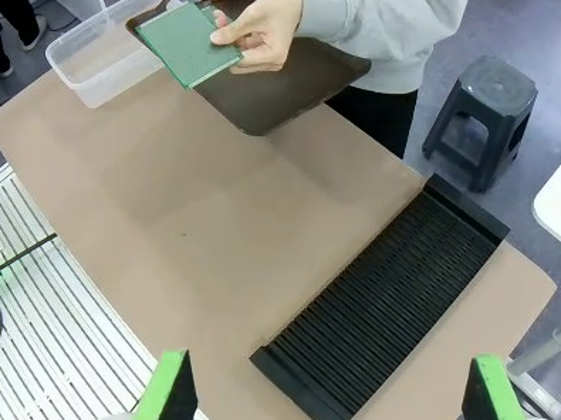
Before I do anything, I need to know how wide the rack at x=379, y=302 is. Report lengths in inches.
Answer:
That'd be about 7 in.
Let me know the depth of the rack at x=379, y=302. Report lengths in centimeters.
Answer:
The depth is 84 cm.
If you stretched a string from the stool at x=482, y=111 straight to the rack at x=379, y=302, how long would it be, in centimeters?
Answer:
It's about 116 cm.
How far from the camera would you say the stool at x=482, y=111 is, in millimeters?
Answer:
Depth: 1743 mm.
